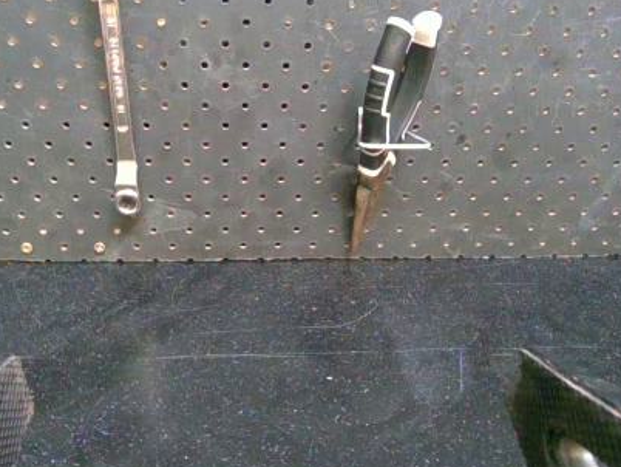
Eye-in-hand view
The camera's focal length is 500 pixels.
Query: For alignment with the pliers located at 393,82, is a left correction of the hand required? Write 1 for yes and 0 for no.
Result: 0
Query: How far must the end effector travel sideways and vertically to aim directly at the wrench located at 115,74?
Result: Left by 101 millimeters, up by 6 millimeters.
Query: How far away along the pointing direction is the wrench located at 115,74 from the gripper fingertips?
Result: 229 millimeters.
